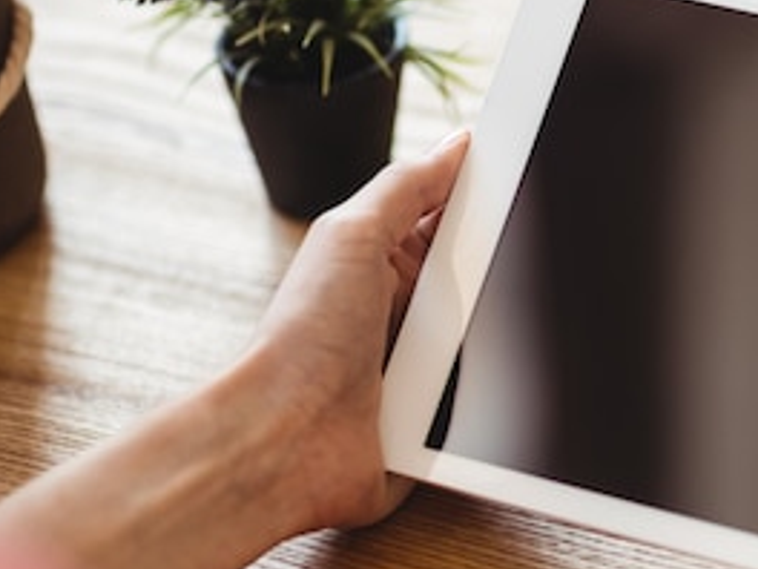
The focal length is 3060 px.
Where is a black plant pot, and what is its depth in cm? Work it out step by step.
Location: (317, 130)
Edges: (254, 150), (394, 107)
Apparent size = √((394 - 254)² + (150 - 107)²) = 146 px
True size ≈ 5.1 cm
Distance = focal length × true size / apparent size = 3060 × 5.1 / 146 = 106.9 cm
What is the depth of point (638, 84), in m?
0.99
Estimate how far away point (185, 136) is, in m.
1.14
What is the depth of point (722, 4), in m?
0.99
